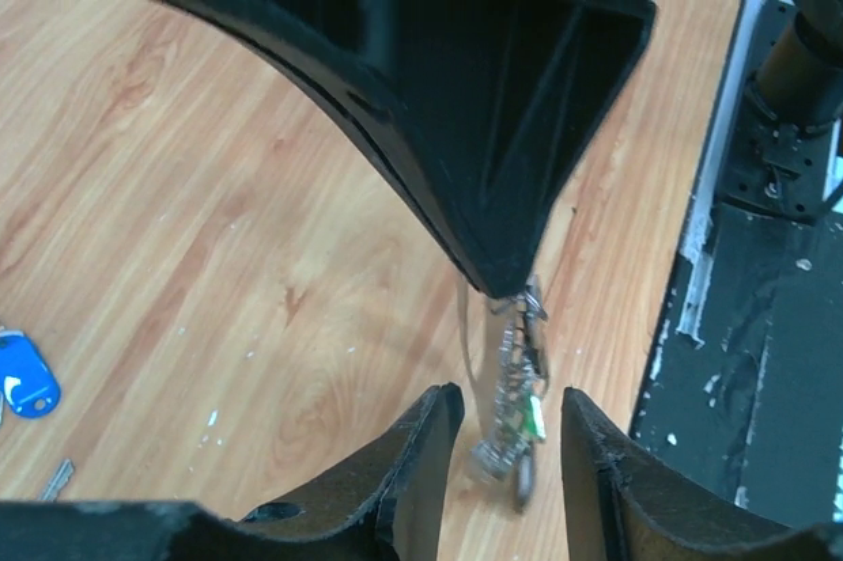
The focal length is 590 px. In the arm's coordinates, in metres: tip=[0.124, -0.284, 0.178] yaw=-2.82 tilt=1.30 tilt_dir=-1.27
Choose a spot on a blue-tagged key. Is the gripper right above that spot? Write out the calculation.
Blue-tagged key: pixel (25, 381)
Going straight down, the gripper lands at: (477, 496)
Error right in the image ≈ -0.233 m
Error up in the image ≈ 0.051 m
Image right, in the arm's axes = (cos(yaw), sin(yaw)) = (cos(-2.82), sin(-2.82)) = (-0.949, -0.316)
Image up, in the arm's axes = (-sin(yaw), cos(yaw)) = (0.316, -0.949)
Move = error right · image right + error up · image up = -0.233 · (-0.949, -0.316) + 0.051 · (0.316, -0.949) = (0.237, 0.025) m
Goal = tip + move = (0.124, -0.284) + (0.237, 0.025) = (0.361, -0.259) m
Length of the move = √(0.237² + 0.025²) = 0.238 m
Lined up (within 0.02 m)? 0.238 ≥ 0.02, so no
